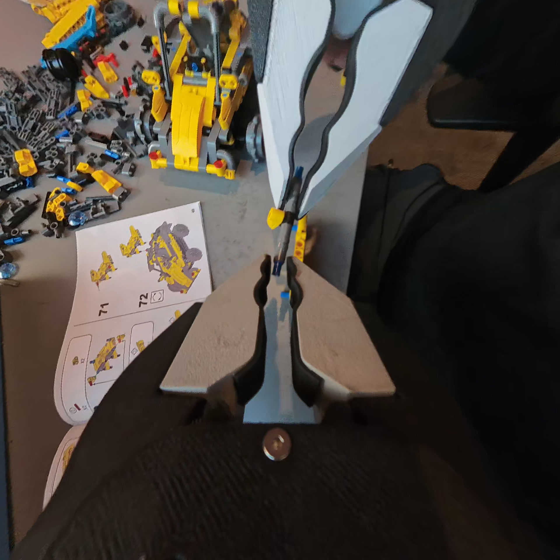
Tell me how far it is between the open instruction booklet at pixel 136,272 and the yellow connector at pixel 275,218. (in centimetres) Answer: 15.7 centimetres
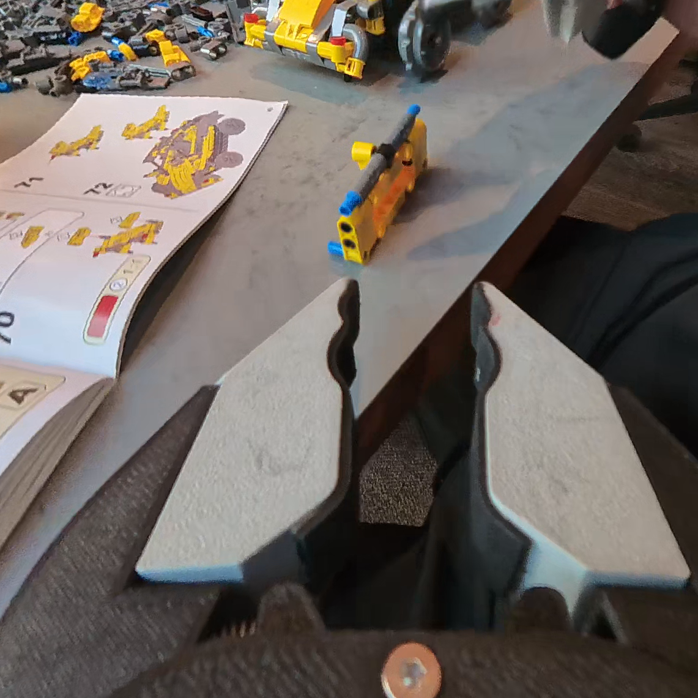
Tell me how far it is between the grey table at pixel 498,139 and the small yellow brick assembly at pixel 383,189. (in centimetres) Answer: 8.5 centimetres
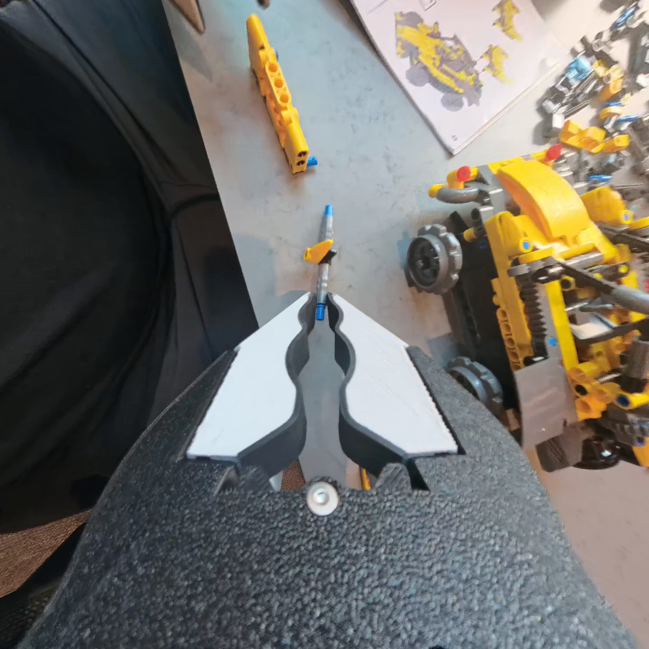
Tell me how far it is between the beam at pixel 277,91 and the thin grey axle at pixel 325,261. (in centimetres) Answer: 9.0 centimetres
